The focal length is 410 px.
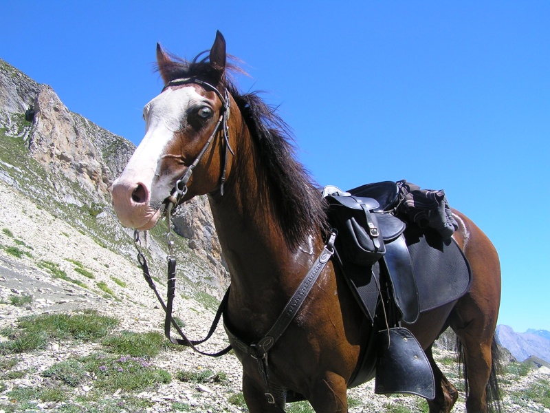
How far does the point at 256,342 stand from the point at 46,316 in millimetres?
6635

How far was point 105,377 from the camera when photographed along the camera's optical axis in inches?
222

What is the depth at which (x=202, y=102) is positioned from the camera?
235cm

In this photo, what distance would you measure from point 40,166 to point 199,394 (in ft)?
135

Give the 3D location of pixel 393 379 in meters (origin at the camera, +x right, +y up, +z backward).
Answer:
(0.81, -1.19, -2.83)

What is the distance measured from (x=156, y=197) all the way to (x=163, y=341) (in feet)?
19.9

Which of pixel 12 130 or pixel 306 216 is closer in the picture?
pixel 306 216

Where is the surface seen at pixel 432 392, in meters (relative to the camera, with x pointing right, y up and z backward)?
(1.12, -1.32, -2.94)

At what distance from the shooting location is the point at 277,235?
107 inches

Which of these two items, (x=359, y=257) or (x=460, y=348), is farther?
(x=460, y=348)

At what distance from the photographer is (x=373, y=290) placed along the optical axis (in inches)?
113

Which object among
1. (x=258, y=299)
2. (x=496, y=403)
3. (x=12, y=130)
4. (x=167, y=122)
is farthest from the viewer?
(x=12, y=130)

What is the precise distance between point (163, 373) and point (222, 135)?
4636 mm

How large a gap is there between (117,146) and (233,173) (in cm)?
5877

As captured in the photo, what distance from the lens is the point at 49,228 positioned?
2611 cm

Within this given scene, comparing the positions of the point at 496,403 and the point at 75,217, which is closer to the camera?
the point at 496,403

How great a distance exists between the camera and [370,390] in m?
6.86

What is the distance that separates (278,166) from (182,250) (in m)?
49.2

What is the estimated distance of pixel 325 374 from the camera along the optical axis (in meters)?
2.55

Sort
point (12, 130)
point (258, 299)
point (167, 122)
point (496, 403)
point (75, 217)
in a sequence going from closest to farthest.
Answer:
point (167, 122) < point (258, 299) < point (496, 403) < point (75, 217) < point (12, 130)

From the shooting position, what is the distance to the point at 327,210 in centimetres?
313

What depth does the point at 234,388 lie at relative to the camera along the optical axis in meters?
6.02

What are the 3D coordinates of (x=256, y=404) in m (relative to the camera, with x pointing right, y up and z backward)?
(-0.13, -1.40, -2.94)
